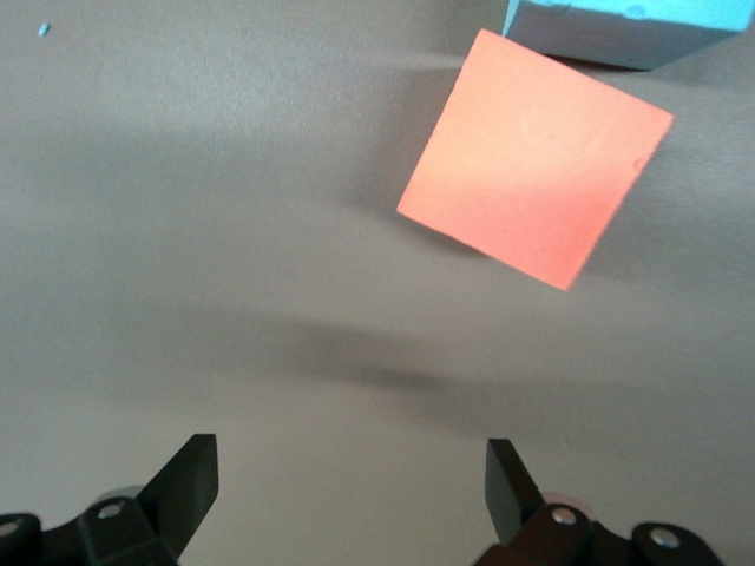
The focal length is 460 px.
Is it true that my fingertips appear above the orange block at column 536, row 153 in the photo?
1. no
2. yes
1
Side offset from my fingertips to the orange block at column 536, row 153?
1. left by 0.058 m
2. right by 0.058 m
2
